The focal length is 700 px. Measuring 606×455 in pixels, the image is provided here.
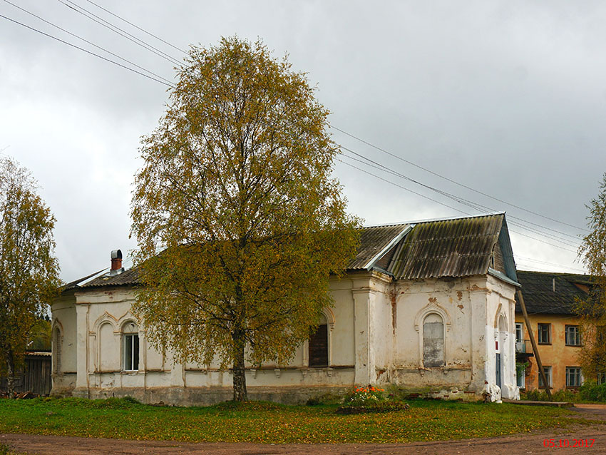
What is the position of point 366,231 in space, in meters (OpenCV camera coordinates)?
(2.79, 0.17, 30.48)

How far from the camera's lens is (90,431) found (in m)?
18.0

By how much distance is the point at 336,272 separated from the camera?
24.1 metres

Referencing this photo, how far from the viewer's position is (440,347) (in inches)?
1030

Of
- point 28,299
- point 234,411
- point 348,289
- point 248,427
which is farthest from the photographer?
point 28,299

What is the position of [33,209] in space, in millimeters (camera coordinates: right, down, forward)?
(-12536, -847, 32531)

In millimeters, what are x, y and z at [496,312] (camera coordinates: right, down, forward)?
(7517, 3309, 27125)

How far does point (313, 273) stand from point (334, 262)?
127 centimetres

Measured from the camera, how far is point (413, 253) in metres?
28.1

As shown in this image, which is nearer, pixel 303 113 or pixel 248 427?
pixel 248 427

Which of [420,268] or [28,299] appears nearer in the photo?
[420,268]

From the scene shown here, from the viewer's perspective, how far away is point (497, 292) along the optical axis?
2723 cm

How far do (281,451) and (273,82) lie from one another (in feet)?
43.7

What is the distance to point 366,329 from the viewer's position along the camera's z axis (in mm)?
25469

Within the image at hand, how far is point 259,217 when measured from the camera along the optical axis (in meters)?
22.8

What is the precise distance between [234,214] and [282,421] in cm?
662

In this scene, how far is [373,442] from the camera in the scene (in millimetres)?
15352

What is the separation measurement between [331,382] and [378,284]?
13.3 feet

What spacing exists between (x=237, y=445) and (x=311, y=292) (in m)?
8.56

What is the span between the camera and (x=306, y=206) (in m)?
22.5

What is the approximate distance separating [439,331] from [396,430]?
9.99 meters

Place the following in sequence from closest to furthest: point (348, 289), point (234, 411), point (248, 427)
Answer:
point (248, 427) < point (234, 411) < point (348, 289)

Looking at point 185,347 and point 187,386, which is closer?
point 185,347
